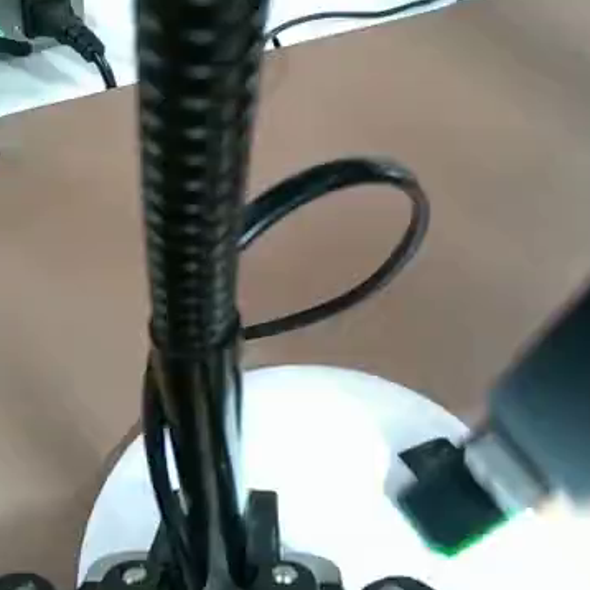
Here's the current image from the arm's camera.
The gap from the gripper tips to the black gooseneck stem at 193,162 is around 4.7 inches.
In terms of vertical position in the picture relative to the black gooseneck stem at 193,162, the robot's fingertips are further down.
